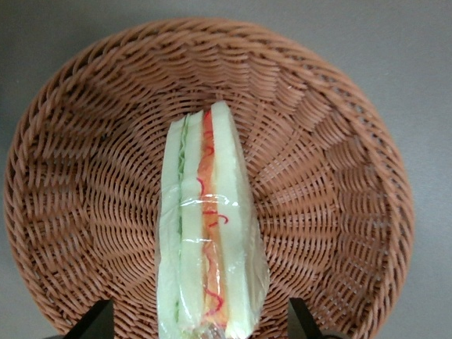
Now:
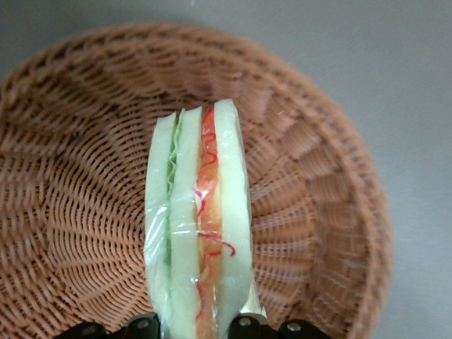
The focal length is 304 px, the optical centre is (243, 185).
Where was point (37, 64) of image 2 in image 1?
[65, 75]
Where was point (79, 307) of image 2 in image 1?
[127, 294]
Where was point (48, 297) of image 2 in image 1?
[99, 287]
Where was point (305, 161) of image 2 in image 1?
[319, 131]
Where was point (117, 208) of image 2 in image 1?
[150, 199]
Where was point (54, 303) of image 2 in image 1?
[105, 292]
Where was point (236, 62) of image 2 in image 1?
[241, 45]
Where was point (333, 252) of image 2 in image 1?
[356, 216]
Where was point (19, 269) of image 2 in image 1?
[71, 264]
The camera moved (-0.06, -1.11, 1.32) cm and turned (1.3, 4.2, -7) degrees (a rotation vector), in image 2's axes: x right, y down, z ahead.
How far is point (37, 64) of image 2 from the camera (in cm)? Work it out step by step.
In image 1: (65, 75)
Lens distortion: small
Corrected for the turn = (65, 75) rotated by (-1.3, -4.2, 7) degrees = (51, 55)
Disparity in x = 51 - 37 = 14 px
Pixels from centre = 51 - 243 = -192 px
Depth = (focal length * move right - pixels from centre * move ahead) / disparity = (304 * (-0.06) - (-192) * 1.32) / 14 = (-18.24 - (-253.44)) / 14 = 235.2 / 14 = 16.8 cm
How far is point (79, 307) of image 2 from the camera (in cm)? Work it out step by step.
In image 1: (127, 294)
Lens distortion: small
Corrected for the turn = (127, 294) rotated by (-1.3, -4.2, 7) degrees = (86, 289)
Disparity in y = 289 - 307 = -18 px
Pixels from centre = 289 - 185 = 104 px
Depth = (focal length * move down - pixels from centre * move ahead) / disparity = (304 * (-1.11) - 104 * 1.32) / (-18) = (-337.44 - 137.28) / (-18) = -474.72 / (-18) = 26.4 cm
